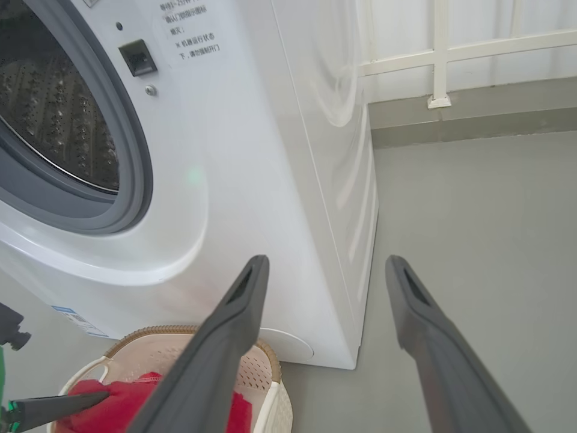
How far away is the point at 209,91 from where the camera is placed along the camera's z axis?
191 millimetres

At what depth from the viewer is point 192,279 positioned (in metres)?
0.35

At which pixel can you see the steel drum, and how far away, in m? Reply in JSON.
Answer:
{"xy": [35, 102], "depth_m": 0.480}

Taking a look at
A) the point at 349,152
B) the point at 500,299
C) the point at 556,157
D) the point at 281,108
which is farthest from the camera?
the point at 556,157

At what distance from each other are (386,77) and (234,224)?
34.64 inches

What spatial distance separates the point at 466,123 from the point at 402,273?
0.94 meters

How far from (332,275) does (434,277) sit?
32.0 centimetres

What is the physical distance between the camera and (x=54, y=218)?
394 millimetres

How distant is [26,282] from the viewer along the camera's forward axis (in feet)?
1.73

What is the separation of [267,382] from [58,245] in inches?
13.83

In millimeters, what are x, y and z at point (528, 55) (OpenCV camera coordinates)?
(749, -508, 831)

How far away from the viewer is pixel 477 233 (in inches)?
22.54

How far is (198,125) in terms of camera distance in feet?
0.70

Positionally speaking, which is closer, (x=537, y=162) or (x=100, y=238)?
(x=100, y=238)

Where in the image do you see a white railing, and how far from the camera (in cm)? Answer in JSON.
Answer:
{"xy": [437, 53], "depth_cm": 79.0}

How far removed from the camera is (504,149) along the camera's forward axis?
0.77 metres

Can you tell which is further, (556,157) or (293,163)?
(556,157)

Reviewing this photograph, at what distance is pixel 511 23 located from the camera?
2.504 feet

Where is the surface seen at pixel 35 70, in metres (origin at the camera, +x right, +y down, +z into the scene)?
(-0.409, -0.236, 0.490)
